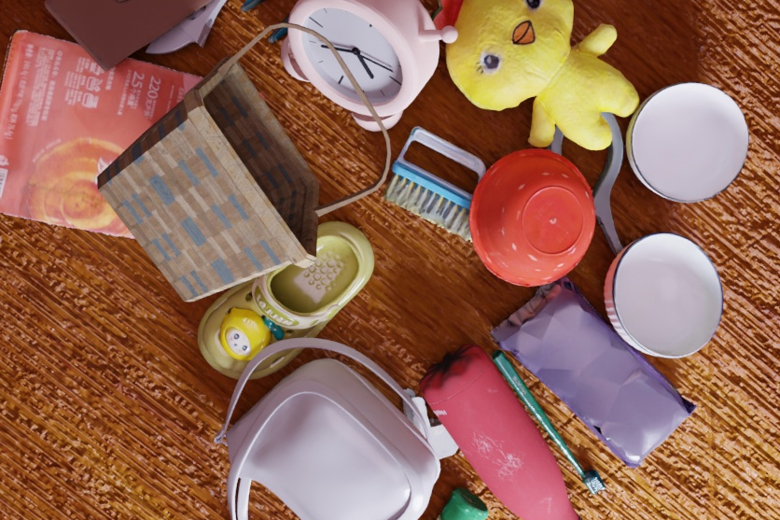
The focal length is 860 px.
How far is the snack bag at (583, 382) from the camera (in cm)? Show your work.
Opposite edges: (524, 304), (662, 442)
Physical size across the view: about 19.1 cm
Size in the image = sqrt((662 - 524)^2 + (442 - 304)^2) = 195 px
Distance from the camera = focal length * physical size / size in the image = 860 * 19.1 / 195 = 84.2 cm
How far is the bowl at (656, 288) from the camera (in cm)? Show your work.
Opposite edges: (663, 232), (663, 358)
Physical size across the view: about 12.1 cm
Size in the image = 358 - 232 = 126 px
Distance from the camera = focal length * physical size / size in the image = 860 * 12.1 / 126 = 82.6 cm
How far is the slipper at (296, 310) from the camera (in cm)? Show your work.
Opposite edges: (206, 360), (370, 243)
Physical size across the view: about 18.9 cm
Size in the image = sqrt((370 - 206)^2 + (360 - 243)^2) = 201 px
Distance from the camera = focal length * physical size / size in the image = 860 * 18.9 / 201 = 80.9 cm
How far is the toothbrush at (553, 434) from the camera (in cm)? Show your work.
Opposite edges: (494, 351), (601, 491)
Physical size across the view: about 17.3 cm
Size in the image = sqrt((601 - 494)^2 + (491 - 351)^2) = 176 px
Distance from the camera = focal length * physical size / size in the image = 860 * 17.3 / 176 = 84.5 cm
